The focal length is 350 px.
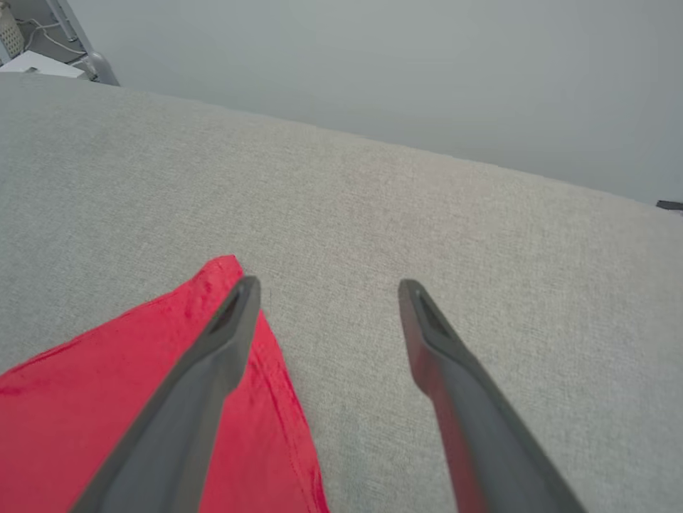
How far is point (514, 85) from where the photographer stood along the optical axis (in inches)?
19.51

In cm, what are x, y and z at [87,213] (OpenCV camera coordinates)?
(-24.6, -4.2, 31.6)

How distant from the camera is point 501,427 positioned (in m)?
0.065

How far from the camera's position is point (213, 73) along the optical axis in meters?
0.643

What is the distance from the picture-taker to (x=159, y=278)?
283mm

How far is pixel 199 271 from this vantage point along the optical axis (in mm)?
284

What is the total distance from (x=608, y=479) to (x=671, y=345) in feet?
0.409

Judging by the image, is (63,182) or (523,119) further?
(523,119)

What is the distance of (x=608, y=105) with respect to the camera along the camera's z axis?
1.574 ft

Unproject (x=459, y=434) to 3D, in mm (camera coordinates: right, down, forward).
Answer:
(23, 34, 68)

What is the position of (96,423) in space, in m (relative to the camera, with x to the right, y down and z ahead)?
(-0.168, 0.115, 0.223)

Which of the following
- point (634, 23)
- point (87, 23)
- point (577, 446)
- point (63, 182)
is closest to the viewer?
point (577, 446)

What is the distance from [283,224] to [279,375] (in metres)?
0.137

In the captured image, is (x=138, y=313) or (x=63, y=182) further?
(x=63, y=182)

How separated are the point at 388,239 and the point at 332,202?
66mm

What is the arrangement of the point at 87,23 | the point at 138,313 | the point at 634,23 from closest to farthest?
1. the point at 138,313
2. the point at 634,23
3. the point at 87,23

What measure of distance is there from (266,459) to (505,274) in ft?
0.769

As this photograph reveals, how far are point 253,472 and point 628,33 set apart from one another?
22.97 inches

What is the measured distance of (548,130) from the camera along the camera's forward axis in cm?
53.7

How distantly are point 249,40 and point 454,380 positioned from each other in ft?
2.116

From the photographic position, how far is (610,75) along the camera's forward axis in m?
0.451

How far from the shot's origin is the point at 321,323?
0.886 feet
